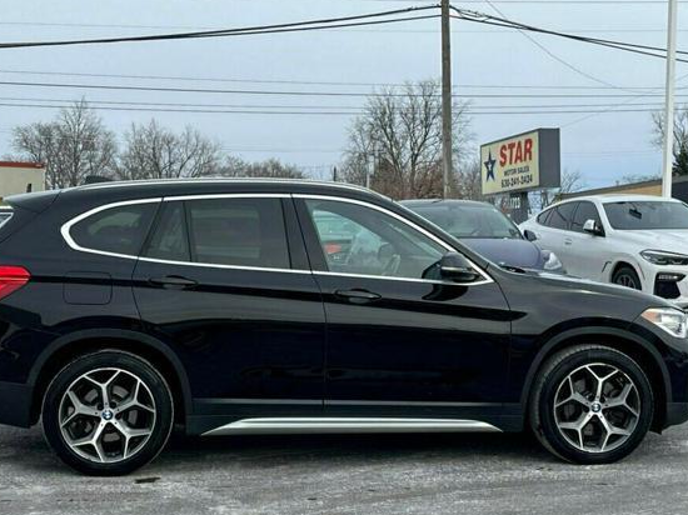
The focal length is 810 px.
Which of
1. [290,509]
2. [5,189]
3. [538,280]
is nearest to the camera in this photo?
[290,509]

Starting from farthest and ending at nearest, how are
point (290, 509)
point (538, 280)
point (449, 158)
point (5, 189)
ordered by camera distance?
point (5, 189) → point (449, 158) → point (538, 280) → point (290, 509)

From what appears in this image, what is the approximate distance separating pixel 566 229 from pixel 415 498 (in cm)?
922

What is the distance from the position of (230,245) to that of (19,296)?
122 cm

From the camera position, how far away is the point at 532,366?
15.8 feet

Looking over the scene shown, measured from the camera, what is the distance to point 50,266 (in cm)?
453

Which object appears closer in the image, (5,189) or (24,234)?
(24,234)

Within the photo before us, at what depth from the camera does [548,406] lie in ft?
15.9

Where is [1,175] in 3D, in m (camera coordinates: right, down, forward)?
(-21.22, -5.08, 49.53)

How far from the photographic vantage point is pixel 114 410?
4528 millimetres

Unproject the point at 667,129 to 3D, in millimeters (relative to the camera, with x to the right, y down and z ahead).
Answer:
(7347, -2912, 18598)

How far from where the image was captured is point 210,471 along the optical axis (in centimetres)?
475

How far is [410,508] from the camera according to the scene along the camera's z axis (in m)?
4.16

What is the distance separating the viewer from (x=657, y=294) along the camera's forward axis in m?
10.3

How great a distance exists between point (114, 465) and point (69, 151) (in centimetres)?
7504

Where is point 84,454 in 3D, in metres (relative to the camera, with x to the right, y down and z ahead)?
(-1.48, 1.12, 4.54)

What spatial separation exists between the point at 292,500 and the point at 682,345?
2.60 m

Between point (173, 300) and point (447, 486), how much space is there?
6.14 ft

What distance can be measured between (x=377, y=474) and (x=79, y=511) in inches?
66.6

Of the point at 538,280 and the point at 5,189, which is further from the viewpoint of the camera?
the point at 5,189

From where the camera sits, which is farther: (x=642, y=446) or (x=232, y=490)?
(x=642, y=446)

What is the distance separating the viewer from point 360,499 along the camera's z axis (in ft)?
14.1

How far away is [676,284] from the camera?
408 inches
